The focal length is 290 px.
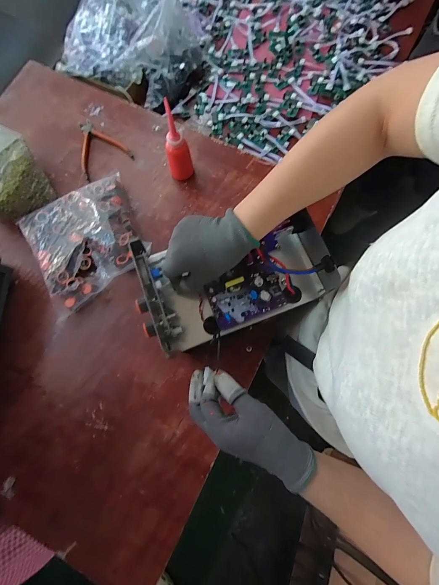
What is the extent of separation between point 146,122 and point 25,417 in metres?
0.638

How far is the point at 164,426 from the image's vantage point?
0.491 m

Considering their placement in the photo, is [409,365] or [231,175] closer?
[409,365]

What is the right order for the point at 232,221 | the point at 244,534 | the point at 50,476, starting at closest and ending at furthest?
the point at 232,221 < the point at 50,476 < the point at 244,534

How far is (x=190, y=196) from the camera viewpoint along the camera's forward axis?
590 mm

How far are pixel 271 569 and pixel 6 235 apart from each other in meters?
1.359

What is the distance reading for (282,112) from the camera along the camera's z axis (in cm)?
71.8

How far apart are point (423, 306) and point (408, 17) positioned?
41.20 inches

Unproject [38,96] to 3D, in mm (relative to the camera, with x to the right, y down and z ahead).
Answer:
(-409, -444, 649)

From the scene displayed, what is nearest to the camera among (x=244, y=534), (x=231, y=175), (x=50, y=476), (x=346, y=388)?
(x=346, y=388)

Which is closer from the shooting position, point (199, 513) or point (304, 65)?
point (304, 65)

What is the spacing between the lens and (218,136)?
73.0 cm

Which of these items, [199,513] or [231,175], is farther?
[199,513]

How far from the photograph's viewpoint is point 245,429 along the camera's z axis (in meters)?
0.311

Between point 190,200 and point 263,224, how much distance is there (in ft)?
0.993

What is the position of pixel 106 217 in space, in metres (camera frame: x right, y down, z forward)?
(-0.204, -0.135, 0.519)

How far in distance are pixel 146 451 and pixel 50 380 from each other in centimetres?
21.2

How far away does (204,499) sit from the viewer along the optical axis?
1151 millimetres

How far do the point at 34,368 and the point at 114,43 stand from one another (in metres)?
0.757

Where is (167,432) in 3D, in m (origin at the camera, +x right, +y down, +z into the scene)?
(-0.089, 0.238, 0.488)

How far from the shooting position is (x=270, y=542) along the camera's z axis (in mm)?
1085

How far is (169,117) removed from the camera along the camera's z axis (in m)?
0.483

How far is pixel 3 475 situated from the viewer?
47.6 centimetres
